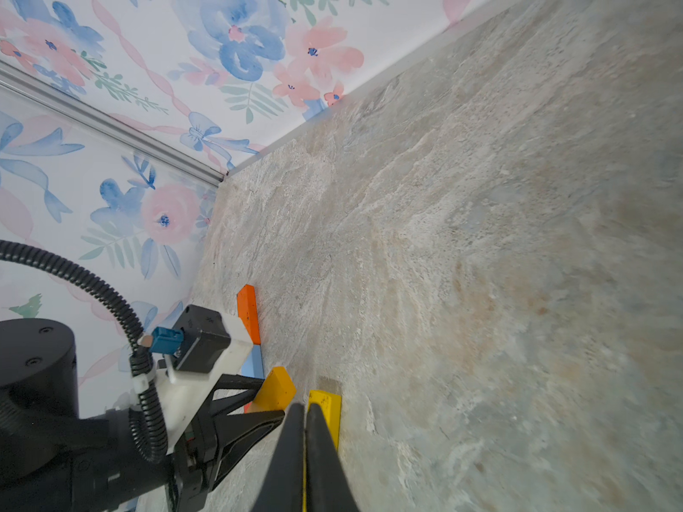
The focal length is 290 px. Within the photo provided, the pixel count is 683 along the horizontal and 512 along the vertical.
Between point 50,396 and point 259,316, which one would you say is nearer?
point 50,396

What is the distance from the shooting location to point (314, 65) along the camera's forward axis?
0.38 meters

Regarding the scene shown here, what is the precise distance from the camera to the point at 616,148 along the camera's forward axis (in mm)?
183

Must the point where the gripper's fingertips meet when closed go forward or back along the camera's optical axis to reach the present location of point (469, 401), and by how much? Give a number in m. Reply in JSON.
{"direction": "forward", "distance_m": 0.100}

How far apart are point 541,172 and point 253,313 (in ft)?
1.11

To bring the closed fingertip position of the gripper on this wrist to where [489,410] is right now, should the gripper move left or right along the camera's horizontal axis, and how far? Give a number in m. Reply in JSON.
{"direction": "right", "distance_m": 0.100}

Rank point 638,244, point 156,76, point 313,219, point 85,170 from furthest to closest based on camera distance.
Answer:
1. point 85,170
2. point 156,76
3. point 313,219
4. point 638,244

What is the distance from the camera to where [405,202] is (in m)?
0.27

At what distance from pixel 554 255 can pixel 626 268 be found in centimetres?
2.9

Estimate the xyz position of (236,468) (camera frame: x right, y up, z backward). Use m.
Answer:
(-0.128, -0.239, -0.333)

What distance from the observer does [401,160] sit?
29.0cm

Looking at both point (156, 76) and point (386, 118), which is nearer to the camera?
point (386, 118)

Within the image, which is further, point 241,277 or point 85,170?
point 85,170

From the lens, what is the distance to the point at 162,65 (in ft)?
1.36

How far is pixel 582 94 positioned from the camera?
201mm

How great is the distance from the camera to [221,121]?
1.689ft

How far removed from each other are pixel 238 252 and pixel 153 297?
0.936 feet

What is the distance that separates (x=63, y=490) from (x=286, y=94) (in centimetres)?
46.2

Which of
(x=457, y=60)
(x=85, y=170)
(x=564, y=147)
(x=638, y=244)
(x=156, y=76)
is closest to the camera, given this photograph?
(x=638, y=244)

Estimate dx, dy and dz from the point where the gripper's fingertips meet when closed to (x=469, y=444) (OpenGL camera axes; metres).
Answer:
(0.089, -0.058, -0.094)

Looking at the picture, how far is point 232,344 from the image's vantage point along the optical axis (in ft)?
0.61

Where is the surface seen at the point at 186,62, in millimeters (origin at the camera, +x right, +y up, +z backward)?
(-233, 270, -403)

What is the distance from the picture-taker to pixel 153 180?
61.9 cm

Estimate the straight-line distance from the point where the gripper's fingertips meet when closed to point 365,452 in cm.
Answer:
17.0

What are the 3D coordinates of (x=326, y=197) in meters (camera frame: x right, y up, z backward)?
(-0.022, 0.068, -0.358)

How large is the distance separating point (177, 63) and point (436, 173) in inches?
16.40

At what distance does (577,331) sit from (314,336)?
0.690 ft
